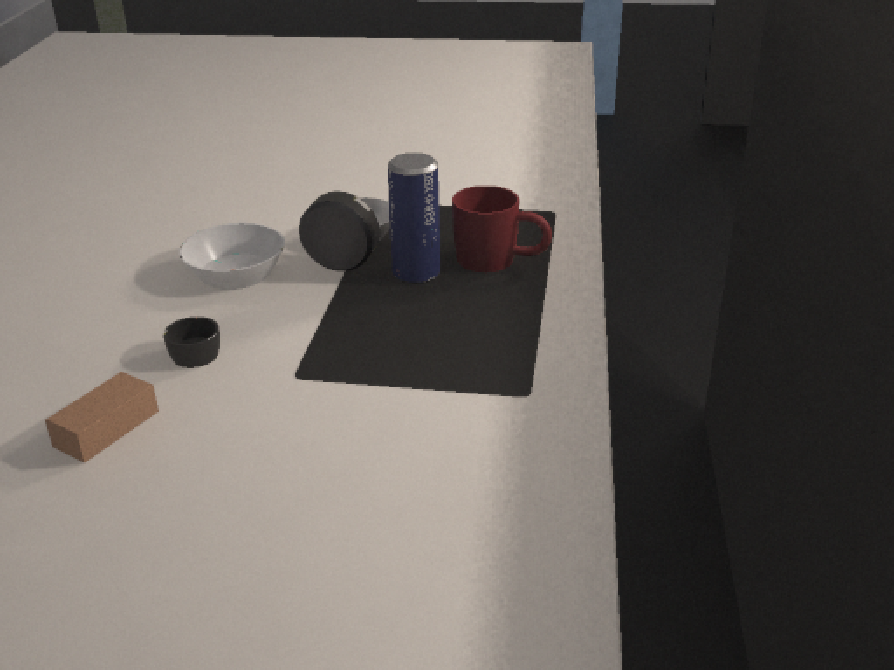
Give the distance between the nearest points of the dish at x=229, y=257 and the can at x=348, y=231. 0.7 inches
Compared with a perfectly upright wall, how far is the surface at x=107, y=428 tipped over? 1 deg
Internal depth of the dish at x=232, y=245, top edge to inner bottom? 1.2 inches
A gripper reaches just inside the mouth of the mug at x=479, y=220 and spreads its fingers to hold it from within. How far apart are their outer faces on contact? 2.7 inches
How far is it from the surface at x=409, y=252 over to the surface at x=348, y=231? 2.8 inches
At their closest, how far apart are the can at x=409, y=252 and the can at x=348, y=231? 0.7 inches
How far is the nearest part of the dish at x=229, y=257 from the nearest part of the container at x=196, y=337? 3.3 inches
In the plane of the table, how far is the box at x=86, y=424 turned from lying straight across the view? 58 deg
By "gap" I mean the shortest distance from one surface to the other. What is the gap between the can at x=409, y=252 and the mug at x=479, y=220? 0.8 inches
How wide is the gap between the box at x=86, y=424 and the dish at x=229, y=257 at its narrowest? 7.4 inches
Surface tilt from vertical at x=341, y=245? 0 deg
